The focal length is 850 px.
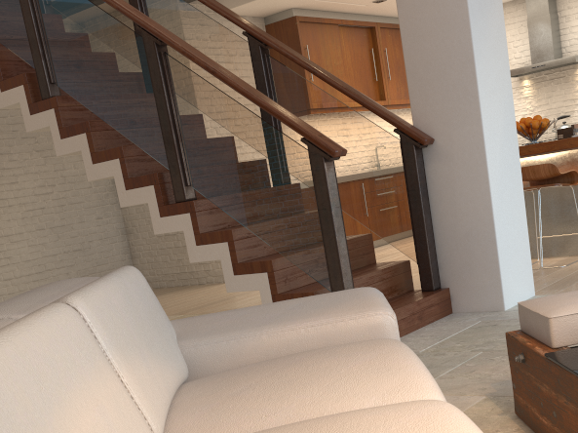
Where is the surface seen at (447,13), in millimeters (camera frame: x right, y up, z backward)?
(885, 1104, -4942)

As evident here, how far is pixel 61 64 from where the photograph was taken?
18.3 ft

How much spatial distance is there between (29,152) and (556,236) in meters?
5.67

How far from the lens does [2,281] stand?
9008 millimetres

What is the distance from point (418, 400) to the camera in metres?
1.82

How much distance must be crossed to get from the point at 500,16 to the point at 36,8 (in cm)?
281

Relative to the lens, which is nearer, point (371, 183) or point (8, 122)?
point (371, 183)

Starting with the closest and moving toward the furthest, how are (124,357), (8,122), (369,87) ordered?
(124,357) < (8,122) < (369,87)

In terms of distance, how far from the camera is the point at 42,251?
9.43 metres

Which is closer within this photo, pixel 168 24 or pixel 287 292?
pixel 287 292

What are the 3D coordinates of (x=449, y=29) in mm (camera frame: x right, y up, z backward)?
(898, 1018, -4942)

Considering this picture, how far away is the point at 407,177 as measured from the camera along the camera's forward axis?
5.11 meters

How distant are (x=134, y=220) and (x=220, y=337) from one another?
7.70 meters

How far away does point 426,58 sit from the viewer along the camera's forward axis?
505cm

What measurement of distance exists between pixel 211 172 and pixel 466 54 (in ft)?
5.10

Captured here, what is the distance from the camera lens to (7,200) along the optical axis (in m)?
9.19

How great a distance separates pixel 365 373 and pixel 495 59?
134 inches

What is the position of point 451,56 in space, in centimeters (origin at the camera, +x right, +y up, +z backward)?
(92, 88, -495)

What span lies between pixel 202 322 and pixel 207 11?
717 centimetres

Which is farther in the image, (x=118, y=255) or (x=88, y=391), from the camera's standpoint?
(x=118, y=255)

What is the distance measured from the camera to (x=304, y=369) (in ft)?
7.28

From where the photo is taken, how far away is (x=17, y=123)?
9427mm

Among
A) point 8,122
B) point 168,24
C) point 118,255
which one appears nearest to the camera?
point 168,24
